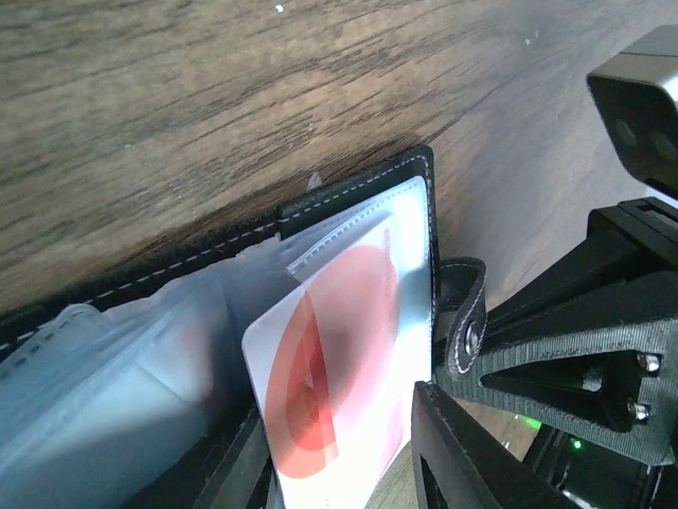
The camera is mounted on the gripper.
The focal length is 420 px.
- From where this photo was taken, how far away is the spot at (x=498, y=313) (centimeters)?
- 14.6 cm.
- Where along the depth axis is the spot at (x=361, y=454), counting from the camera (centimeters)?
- 11.3 cm.
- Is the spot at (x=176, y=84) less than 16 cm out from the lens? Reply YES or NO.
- YES.
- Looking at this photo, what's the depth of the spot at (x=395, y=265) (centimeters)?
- 11.1 cm.
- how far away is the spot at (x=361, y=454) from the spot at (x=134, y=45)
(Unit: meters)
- 0.106 m.
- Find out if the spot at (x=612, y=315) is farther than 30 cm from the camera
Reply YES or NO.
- NO.
